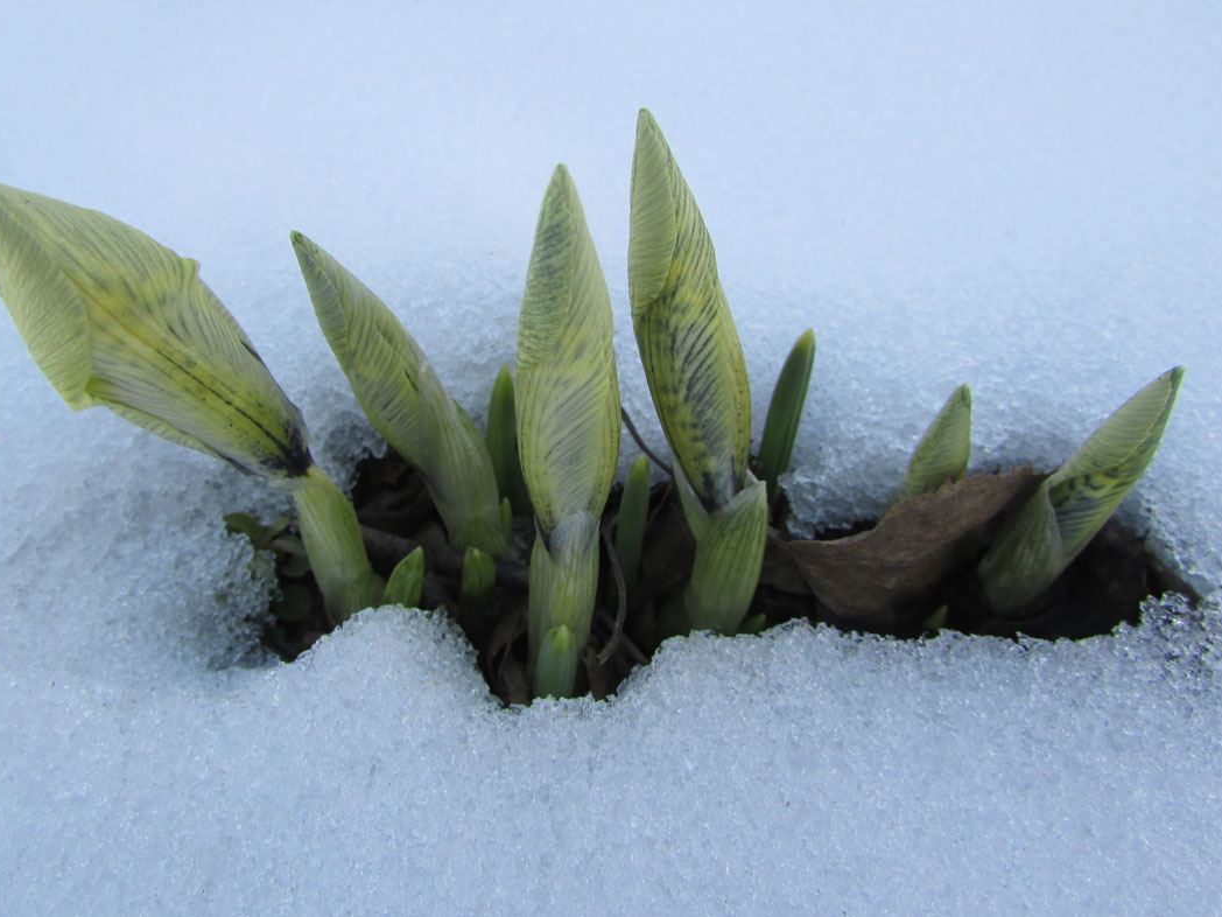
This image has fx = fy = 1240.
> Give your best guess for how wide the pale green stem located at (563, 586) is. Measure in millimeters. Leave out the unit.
10
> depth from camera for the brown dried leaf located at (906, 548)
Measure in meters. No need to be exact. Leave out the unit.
0.20
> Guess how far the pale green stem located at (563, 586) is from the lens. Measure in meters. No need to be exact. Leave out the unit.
0.18
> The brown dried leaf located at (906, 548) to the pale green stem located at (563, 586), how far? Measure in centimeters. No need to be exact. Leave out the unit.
5
